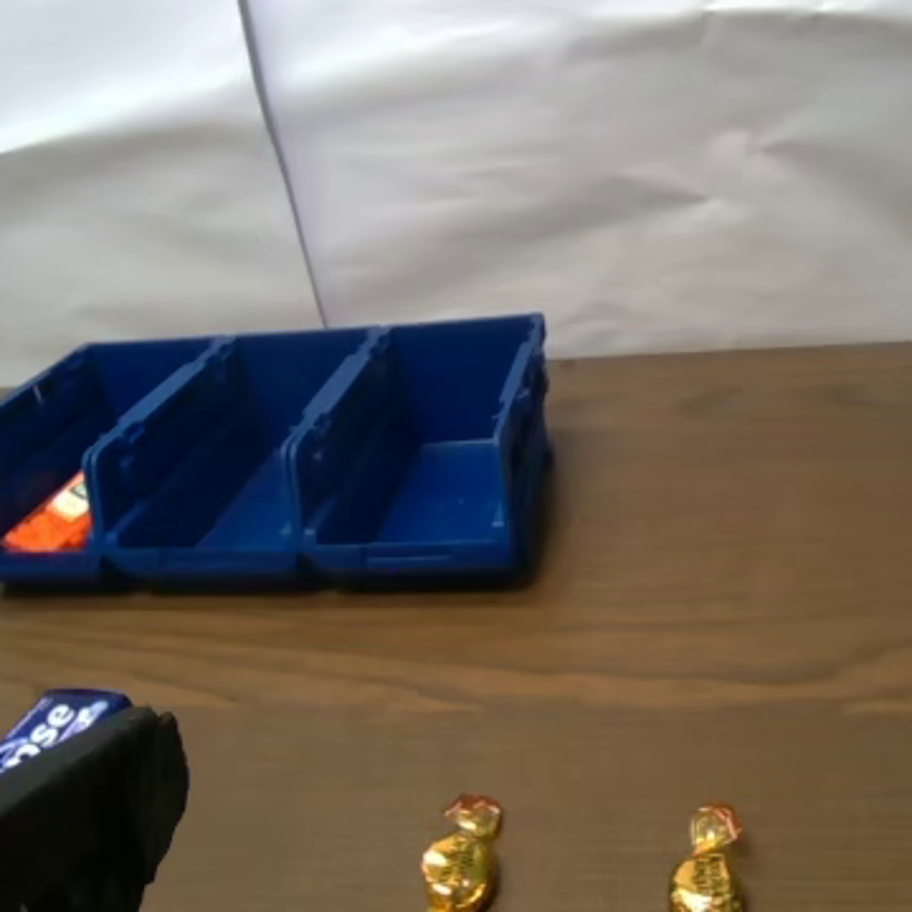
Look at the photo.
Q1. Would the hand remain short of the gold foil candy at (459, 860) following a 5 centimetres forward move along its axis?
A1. Yes.

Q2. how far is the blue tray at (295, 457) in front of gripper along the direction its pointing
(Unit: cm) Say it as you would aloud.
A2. Twenty-five centimetres.

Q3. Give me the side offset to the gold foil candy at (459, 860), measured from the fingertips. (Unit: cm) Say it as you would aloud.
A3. Left by four centimetres.

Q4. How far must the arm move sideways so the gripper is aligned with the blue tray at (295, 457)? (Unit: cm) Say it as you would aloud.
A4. Left by thirteen centimetres.

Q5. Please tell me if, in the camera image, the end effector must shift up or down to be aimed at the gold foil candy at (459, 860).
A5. Down.

